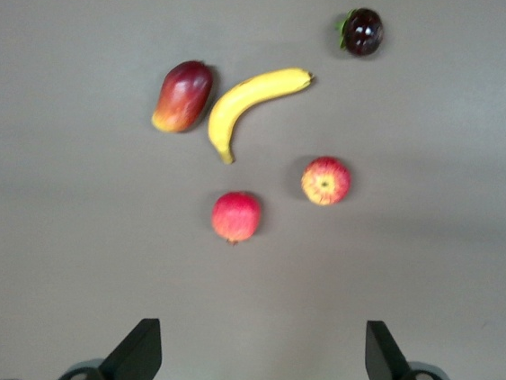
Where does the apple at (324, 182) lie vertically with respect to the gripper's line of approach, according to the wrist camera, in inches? 2.6 inches up.
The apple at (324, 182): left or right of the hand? Right.
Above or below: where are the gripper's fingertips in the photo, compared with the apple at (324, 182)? Below.
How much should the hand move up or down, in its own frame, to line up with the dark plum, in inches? 10.9 inches up.
